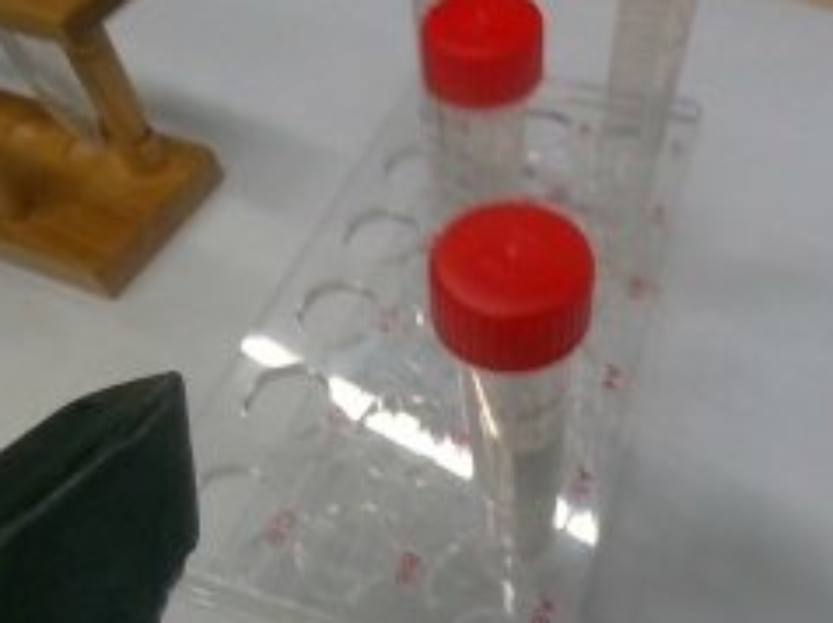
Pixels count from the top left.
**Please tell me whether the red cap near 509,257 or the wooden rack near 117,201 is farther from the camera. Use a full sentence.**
Of the red cap near 509,257 and the wooden rack near 117,201, the more distant from the viewpoint is the wooden rack.

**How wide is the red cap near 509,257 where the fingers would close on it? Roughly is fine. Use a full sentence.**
A grasp on the red cap near 509,257 requires a jaw opening of about 2 centimeters.

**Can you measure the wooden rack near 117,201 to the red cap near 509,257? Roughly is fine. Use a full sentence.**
The vector from the wooden rack near 117,201 to the red cap near 509,257 has a length of 22 centimeters.

